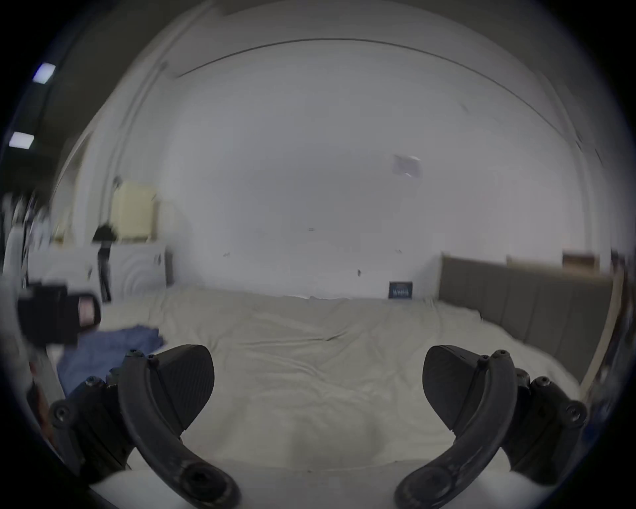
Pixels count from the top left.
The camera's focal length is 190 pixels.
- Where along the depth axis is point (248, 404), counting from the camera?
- 32.6 cm from the camera.
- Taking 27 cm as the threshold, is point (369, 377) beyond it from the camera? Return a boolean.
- True
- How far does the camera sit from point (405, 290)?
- I'd say 122.2 cm.
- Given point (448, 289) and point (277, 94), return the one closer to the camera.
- Point (448, 289).
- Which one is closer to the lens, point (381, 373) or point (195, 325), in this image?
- Point (381, 373) is nearer the lens.
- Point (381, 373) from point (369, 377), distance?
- Best guess: 3.9 cm.
